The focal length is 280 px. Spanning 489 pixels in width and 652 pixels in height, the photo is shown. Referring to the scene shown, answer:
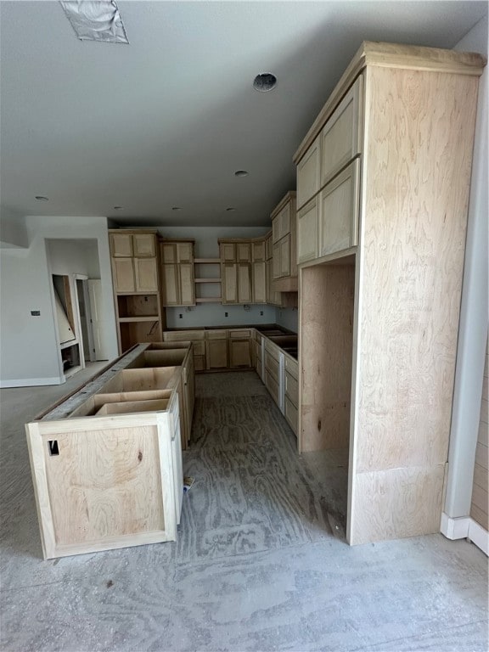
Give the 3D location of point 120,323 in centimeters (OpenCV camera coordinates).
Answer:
(-218, -5, 490)

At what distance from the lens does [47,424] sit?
4.99 feet

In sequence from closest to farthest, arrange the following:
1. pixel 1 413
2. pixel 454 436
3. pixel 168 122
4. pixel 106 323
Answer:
pixel 454 436 → pixel 168 122 → pixel 1 413 → pixel 106 323

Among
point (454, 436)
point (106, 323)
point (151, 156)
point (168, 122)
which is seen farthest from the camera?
point (106, 323)

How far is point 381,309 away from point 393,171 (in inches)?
26.9

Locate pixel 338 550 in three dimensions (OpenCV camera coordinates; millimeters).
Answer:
(548, 1312, 1625)

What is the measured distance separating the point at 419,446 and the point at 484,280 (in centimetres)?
98

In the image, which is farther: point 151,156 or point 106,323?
point 106,323

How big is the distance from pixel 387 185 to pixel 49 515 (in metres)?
2.56

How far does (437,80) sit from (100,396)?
2.65 metres

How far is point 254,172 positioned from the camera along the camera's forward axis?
299 centimetres

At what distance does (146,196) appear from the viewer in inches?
144

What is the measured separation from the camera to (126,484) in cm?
164

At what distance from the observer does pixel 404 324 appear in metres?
1.50

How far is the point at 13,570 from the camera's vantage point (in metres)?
1.57

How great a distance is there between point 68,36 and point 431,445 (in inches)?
114

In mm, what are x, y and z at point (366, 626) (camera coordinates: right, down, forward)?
(550, 1355, 1255)

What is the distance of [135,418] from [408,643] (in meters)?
1.61

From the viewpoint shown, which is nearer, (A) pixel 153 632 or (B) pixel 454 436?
(A) pixel 153 632

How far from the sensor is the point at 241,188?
346 centimetres

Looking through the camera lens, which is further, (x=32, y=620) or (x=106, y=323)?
(x=106, y=323)

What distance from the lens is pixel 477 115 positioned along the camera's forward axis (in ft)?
4.52

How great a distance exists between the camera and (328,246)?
5.83 ft
